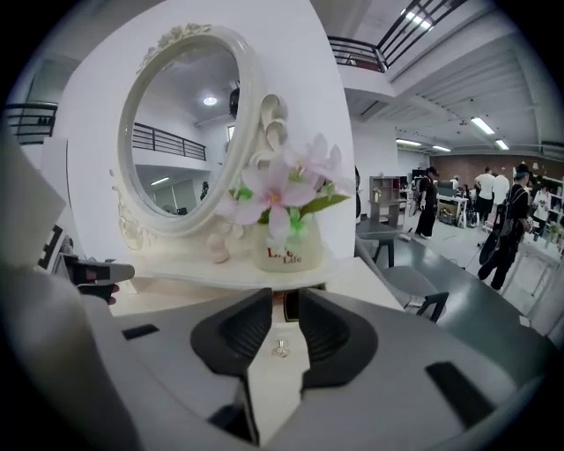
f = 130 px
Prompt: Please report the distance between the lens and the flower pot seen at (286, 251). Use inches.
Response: 7.4

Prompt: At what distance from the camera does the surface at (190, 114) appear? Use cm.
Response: 259.8

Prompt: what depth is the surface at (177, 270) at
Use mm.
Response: 230

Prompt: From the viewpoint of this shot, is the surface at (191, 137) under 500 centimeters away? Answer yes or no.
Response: yes

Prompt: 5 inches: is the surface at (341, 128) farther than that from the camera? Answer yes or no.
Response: yes

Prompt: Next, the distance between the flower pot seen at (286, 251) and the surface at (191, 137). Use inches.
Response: 171.0

